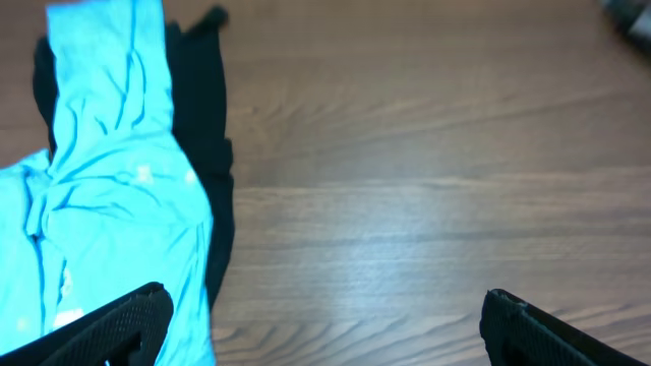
<question>The light blue cloth garment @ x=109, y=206: still ahead of the fingertips after they advance 400 millimeters in the direction they face?</question>
<answer>no</answer>
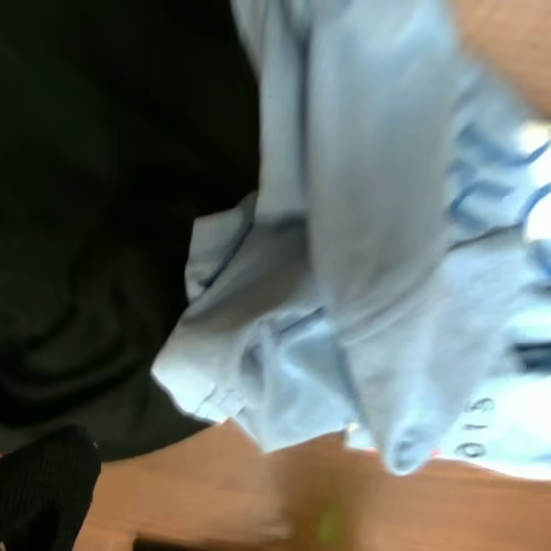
<question>The black garment @ x=49, y=117: still ahead of the fingertips after they advance 260 millimeters in the direction they face?</question>
<answer>no</answer>
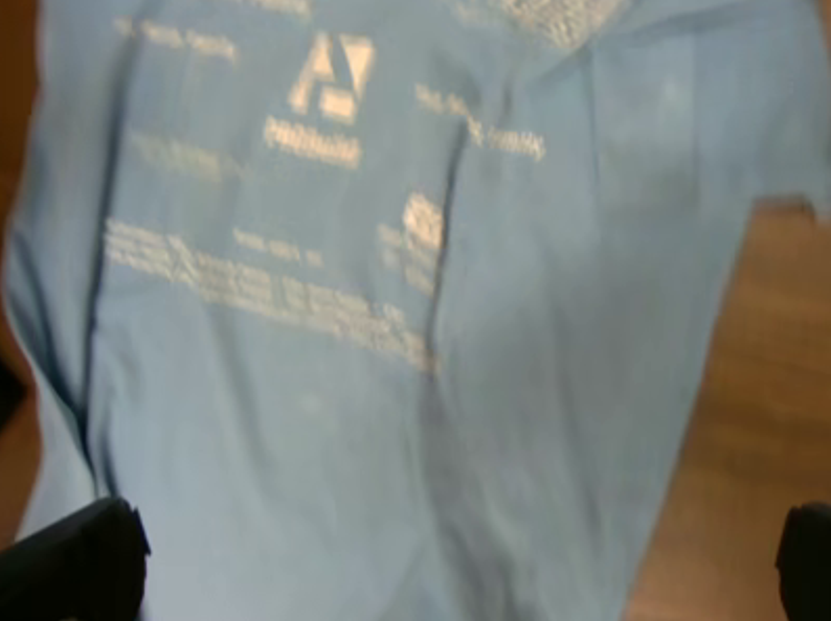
<question>The light blue cloth garment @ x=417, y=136: still ahead of the fingertips after they advance 100 millimeters in the direction they face?</question>
<answer>yes</answer>
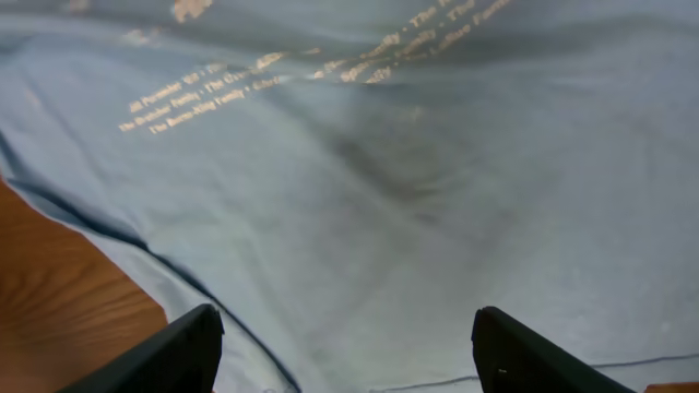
<question>The light blue cloth garment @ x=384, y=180: still ahead of the fingertips after they advance 70 millimeters in the direction they face?</question>
<answer>yes</answer>
